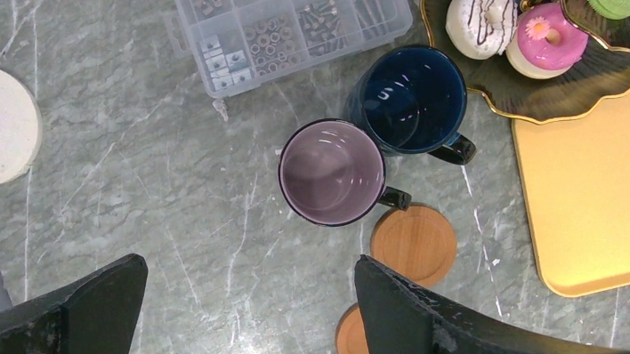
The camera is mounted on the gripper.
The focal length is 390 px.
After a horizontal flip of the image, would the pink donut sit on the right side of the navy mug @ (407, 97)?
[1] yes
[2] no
2
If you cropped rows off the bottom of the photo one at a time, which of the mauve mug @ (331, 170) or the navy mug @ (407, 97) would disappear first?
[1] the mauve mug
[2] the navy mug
1
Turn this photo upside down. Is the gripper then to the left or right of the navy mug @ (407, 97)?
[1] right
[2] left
1
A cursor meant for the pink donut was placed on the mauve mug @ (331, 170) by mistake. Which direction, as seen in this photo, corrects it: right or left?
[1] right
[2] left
1
